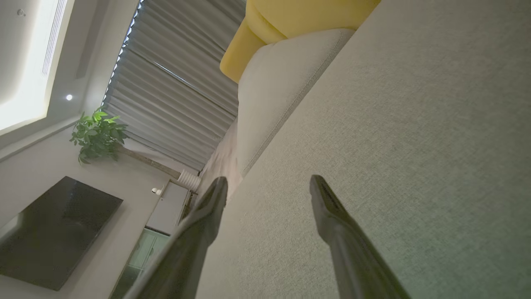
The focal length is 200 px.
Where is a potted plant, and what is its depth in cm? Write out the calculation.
Pixel: (97, 135)
Opposite edges: (96, 109), (101, 159)
Apparent span = √((101 - 96)² + (159 - 109)²) = 50 px
Real span ≈ 74.0 cm
Distance from the camera = focal length · real span / apparent span = 200 · 74.0 / 50 = 296.0 cm
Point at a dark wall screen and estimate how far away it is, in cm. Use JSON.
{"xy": [54, 232], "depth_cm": 191.1}
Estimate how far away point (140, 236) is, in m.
2.163
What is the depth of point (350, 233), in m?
0.072
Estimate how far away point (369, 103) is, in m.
0.223
